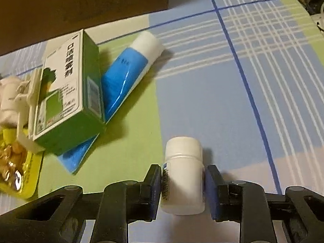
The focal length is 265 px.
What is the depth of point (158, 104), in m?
0.22
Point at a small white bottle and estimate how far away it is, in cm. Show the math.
Pixel: (184, 175)
Endpoints: (182, 136), (182, 215)
Apparent size = 215 - 136 = 79 px
Real size: about 4.5 cm
Depth = focal length * real size / apparent size = 265 * 4.5 / 79 = 15.1 cm
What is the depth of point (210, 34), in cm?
25.4
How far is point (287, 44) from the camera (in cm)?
22.7
